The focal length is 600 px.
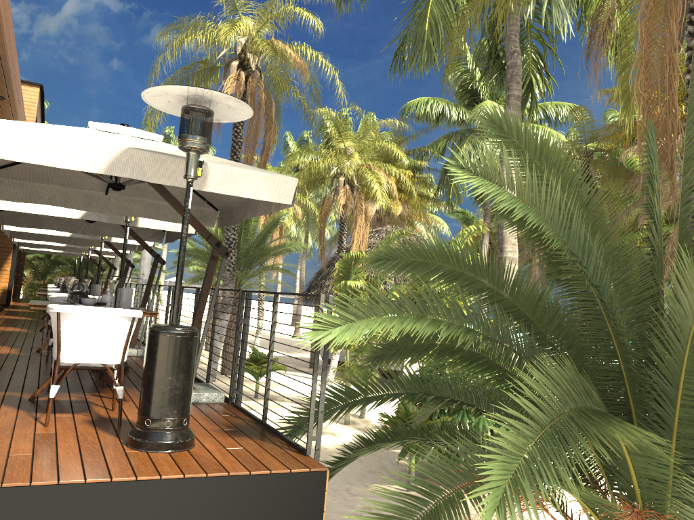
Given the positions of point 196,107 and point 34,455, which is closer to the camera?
point 34,455

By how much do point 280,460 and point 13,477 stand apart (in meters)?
1.38

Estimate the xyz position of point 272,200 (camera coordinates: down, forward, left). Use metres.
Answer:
(-0.36, 4.52, 0.56)

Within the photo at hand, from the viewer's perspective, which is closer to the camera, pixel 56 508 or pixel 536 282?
pixel 56 508

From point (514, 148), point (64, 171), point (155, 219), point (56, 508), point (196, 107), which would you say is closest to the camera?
point (56, 508)

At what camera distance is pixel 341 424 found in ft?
45.4

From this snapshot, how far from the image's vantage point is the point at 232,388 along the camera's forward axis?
5.26 meters

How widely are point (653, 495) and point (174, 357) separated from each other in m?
2.99

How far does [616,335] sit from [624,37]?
6.64m

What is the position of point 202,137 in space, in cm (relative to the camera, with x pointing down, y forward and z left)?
(-70, 375, 90)

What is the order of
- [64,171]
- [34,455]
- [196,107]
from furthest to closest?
[64,171], [196,107], [34,455]

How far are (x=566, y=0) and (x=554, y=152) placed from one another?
803cm

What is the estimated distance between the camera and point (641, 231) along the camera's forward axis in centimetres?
2800

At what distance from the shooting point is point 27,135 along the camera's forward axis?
3811mm

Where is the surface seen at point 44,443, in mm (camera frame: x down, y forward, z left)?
(1124, 3469, 1747)

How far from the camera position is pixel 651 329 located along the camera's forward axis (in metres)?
4.23

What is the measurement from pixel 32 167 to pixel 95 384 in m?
2.13

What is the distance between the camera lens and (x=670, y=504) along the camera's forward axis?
3557 mm

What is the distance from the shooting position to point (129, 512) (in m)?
2.97

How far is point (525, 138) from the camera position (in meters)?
4.58

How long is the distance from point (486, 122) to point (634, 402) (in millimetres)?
2271

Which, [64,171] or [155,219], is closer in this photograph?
[64,171]

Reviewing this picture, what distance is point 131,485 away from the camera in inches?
117
